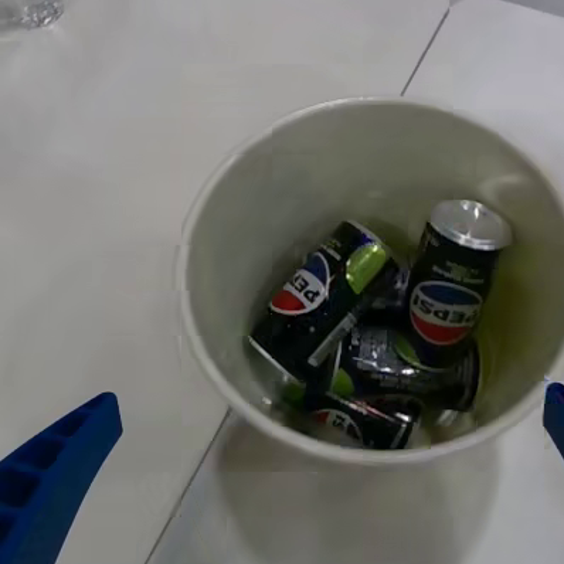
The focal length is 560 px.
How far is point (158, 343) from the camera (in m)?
0.505
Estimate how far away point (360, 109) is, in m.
0.333
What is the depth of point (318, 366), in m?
0.359
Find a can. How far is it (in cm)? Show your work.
Location: (333, 288)
Endpoints: (270, 361), (376, 237)
Size in pixels = √((376 − 270)² + (361 − 237)²) = 163 px
Physical size ≈ 10.4 cm
Depth = focal length × physical size ÷ size in pixels = 560 × 10.4 ÷ 163 = 35.7 cm
